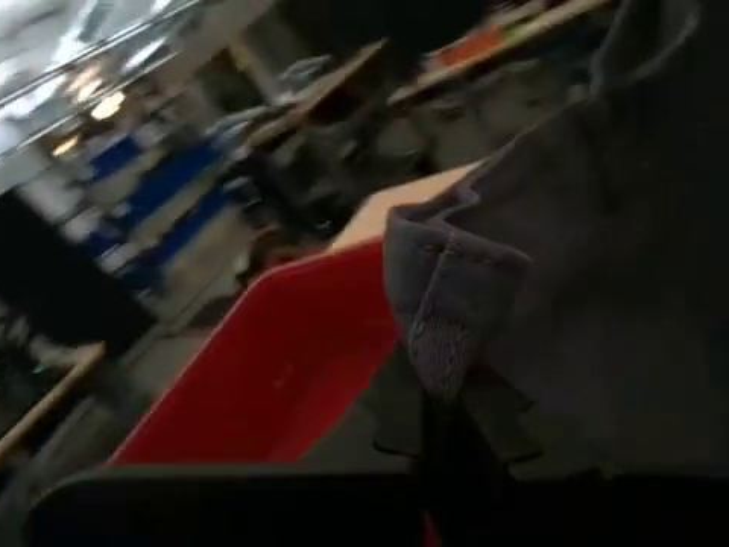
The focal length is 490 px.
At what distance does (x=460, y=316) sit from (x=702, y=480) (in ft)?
0.20

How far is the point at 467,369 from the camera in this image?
86mm

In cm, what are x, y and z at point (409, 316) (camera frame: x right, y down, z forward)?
(0.9, 0.9, 9.7)

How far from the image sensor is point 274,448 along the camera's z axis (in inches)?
28.19

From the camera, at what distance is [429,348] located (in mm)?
94

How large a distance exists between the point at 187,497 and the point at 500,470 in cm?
4.1

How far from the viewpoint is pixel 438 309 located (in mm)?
95

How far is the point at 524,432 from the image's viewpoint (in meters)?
0.06

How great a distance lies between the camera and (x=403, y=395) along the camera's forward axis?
7.6 cm

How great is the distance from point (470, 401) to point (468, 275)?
2.7 cm

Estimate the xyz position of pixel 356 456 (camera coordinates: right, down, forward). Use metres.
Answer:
(-0.001, 0.022, 0.060)

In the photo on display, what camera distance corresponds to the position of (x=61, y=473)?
287.1cm

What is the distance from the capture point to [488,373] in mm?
85

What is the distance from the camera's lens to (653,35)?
0.686 feet

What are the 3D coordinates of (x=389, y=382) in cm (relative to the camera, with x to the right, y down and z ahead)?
(0.4, 1.8, 8.2)
